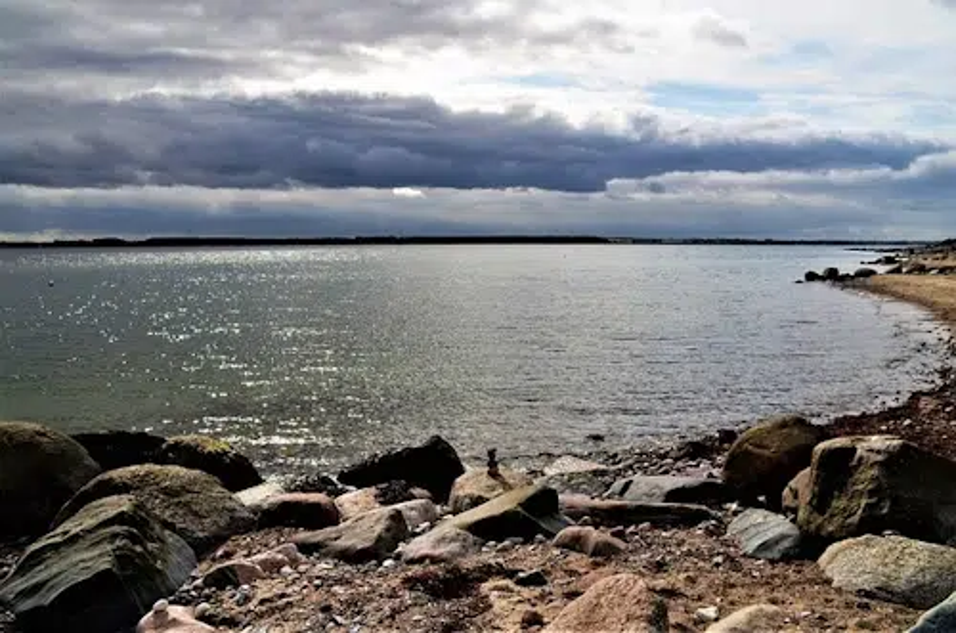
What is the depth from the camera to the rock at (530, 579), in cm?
974.2
